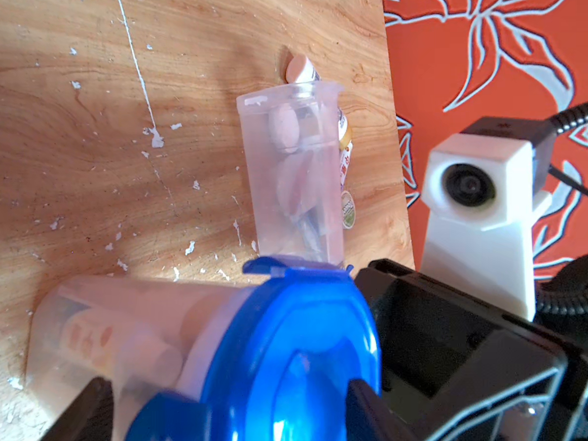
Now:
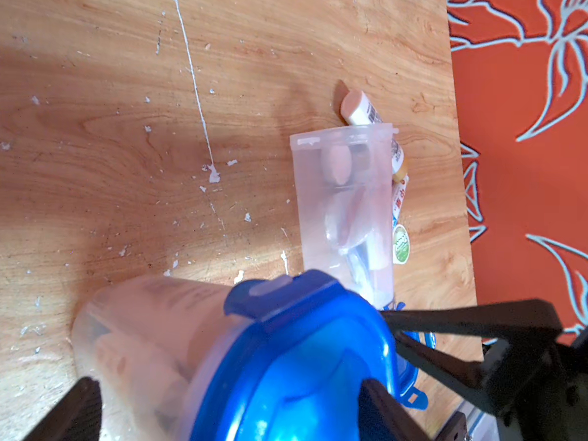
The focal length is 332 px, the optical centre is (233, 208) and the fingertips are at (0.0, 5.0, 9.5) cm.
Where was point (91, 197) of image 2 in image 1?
[9, 161]
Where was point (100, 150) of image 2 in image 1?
[17, 107]
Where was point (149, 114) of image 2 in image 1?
[76, 68]
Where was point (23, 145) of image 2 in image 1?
out of view
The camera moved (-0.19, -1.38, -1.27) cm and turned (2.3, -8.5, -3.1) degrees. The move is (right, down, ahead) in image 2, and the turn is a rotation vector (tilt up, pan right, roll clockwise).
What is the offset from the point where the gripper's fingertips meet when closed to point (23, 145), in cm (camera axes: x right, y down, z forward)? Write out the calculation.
Match in image 1: out of view, so can't triangulate
Estimated depth ≈ 17.3 cm
Right of the camera ≈ -11.0 cm
Down from the camera ≈ -3.1 cm
From the fingertips = (right, down, depth) − fingertips = (-11.0, -3.1, 17.3) − (0.0, 5.0, 9.5) = (-11.0, -8.1, 7.8) cm
Between the fingers? no
